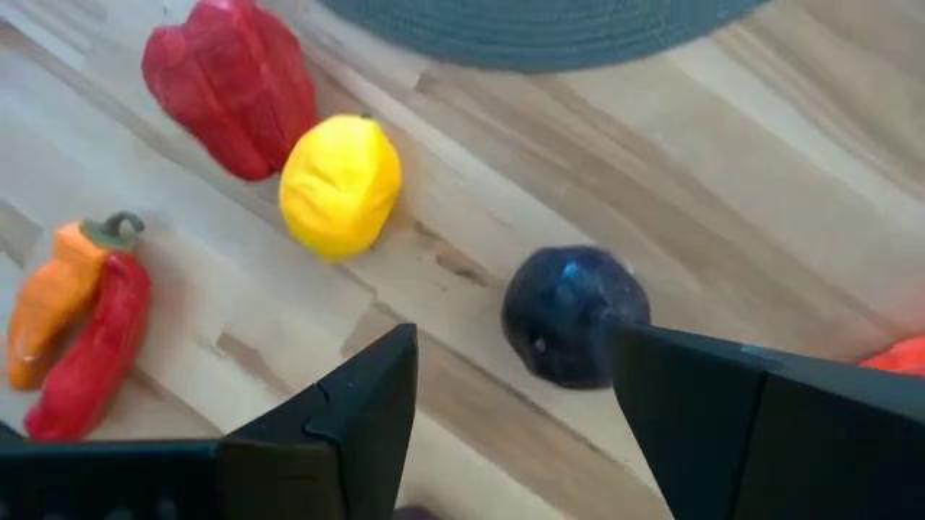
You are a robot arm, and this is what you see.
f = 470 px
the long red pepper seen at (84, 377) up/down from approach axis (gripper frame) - 3.6 inches down
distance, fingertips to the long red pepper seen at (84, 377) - 10.5 inches
